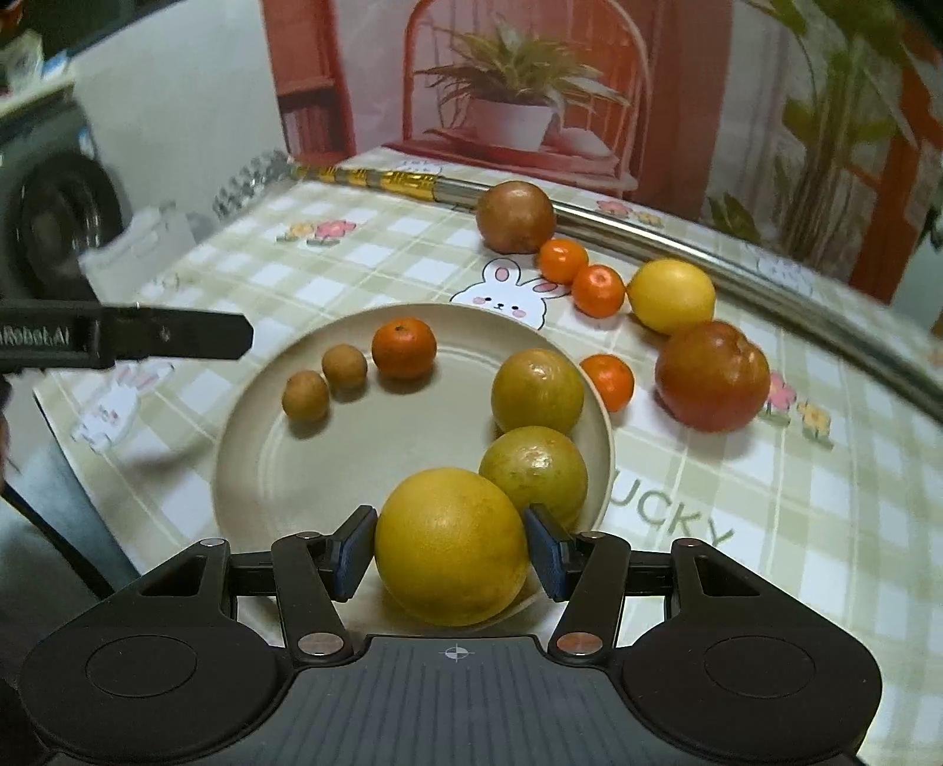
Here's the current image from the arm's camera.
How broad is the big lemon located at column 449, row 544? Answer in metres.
Around 0.045 meters across.
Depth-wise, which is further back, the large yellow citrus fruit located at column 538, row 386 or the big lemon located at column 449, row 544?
It would be the large yellow citrus fruit.
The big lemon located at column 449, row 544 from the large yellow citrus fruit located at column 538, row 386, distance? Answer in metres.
approx 0.105 meters
